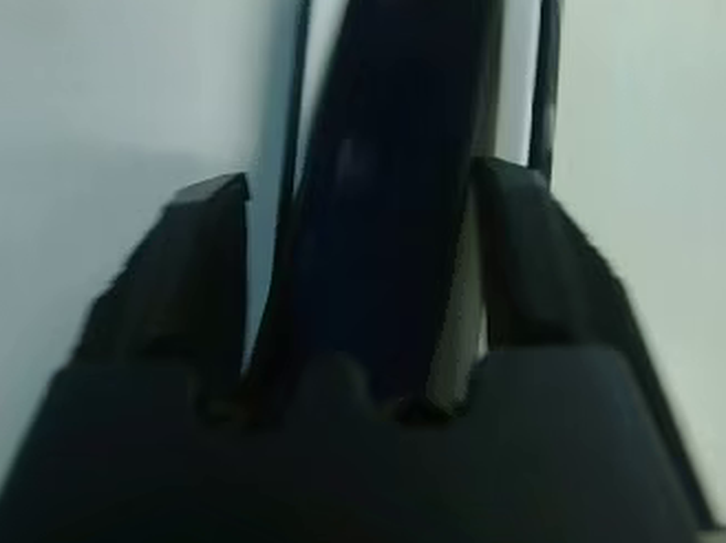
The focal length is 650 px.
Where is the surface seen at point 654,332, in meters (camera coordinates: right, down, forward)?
(0.066, 0.014, 0.151)

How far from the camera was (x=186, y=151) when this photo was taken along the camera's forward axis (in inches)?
5.37

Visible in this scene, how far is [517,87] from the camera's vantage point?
0.390ft

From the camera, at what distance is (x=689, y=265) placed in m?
0.15

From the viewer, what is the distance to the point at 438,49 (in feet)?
0.38

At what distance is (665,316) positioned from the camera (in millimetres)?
151

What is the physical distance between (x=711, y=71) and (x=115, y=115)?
0.13m

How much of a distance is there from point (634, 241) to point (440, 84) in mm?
64

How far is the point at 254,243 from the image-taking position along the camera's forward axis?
13.9 cm

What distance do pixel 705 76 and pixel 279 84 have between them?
0.322ft

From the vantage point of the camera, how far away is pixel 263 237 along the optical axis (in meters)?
0.14

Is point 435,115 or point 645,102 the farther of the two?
point 645,102

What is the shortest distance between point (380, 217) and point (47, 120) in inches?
2.94

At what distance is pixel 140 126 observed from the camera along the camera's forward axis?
13.5 cm

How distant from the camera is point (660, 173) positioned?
0.491 ft

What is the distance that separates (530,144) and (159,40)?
0.08 metres

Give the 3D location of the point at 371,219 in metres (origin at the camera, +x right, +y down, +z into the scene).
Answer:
(0.002, -0.009, 0.115)

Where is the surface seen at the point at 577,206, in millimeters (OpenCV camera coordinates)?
(48, -15, 148)

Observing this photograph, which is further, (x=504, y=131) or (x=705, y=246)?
(x=705, y=246)

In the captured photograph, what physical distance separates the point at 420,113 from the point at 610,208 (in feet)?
0.19
